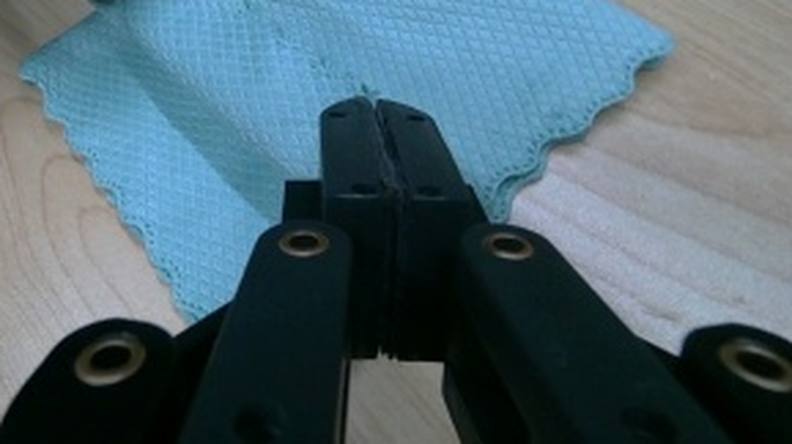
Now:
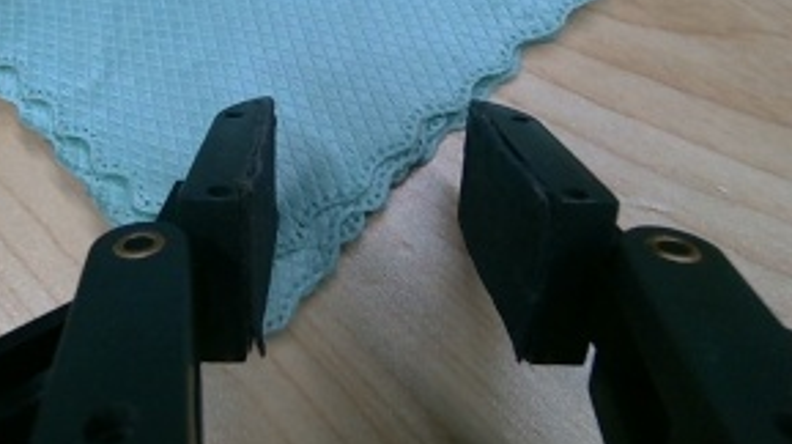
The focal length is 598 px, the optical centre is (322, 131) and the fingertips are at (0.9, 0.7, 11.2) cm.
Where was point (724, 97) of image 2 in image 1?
[752, 202]
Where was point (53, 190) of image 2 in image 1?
[132, 271]
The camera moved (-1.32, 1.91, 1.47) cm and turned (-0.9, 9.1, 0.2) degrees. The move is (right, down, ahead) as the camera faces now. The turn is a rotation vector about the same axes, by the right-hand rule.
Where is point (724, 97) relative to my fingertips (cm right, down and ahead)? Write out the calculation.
In image 1: (752, 202)
Lens distortion: small
Corrected for the turn = (752, 202) rotated by (0.9, -9.1, -0.2) degrees = (621, 185)
Parallax in x = 621 - 724 = -103 px
Pixels from centre = 621 - 322 = 299 px
Depth = (focal length × move right - pixels from centre × move ahead) / parallax = (598 × (-1.32) - 299 × 1.47) / (-103) = (-789.36 - 439.53) / (-103) = -1228.89 / (-103) = 11.9 cm
Right of the camera = (x - centre x) × depth / focal length = (724 - 322) × 11.9 / 598 = 8.0 cm
Down from the camera = (y - centre y) × depth / focal length = (97 - 131) × 11.9 / 598 = -0.7 cm
From the fingertips = (right, down, depth) - fingertips = (8.0, -0.7, 11.9) - (0.9, 0.7, 11.2) = (7.1, -1.4, 0.7) cm
If I closed now, would that point be between the fingertips? no
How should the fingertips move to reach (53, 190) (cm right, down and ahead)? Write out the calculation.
In image 1: (132, 271)
Lens distortion: small
Corrected for the turn = (132, 271) rotated by (0.9, -9.1, -0.2) degrees = (22, 271)
Parallax in y = 271 - 190 = 81 px
Pixels from centre = 271 - 131 = 140 px
Depth = (focal length × move down - pixels from centre × move ahead) / parallax = (598 × 1.91 - 140 × 1.47) / 81 = (1142.18 - 205.8) / 81 = 936.38 / 81 = 11.6 cm
Right of the camera = (x - centre x) × depth / focal length = (53 - 322) × 11.6 / 598 = -5.2 cm
Down from the camera = (y - centre y) × depth / focal length = (190 - 131) × 11.6 / 598 = 1.1 cm
From the fingertips = (right, down, depth) - fingertips = (-5.2, 1.1, 11.6) - (0.9, 0.7, 11.2) = (-6.1, 0.4, 0.4) cm
If I closed now, would that point be between the fingertips? no
